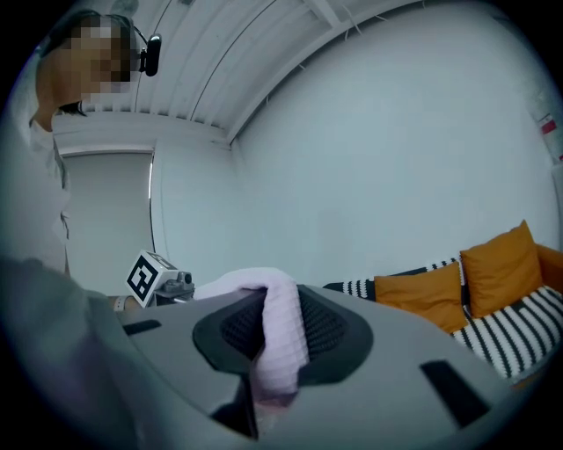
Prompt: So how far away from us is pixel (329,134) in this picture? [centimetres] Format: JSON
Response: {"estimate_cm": 94}

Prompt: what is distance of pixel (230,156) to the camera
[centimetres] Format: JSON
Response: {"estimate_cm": 174}

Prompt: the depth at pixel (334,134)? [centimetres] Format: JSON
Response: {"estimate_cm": 91}

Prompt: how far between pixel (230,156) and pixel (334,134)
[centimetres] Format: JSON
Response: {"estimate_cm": 146}

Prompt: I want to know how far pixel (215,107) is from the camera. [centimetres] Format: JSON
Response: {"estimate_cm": 129}

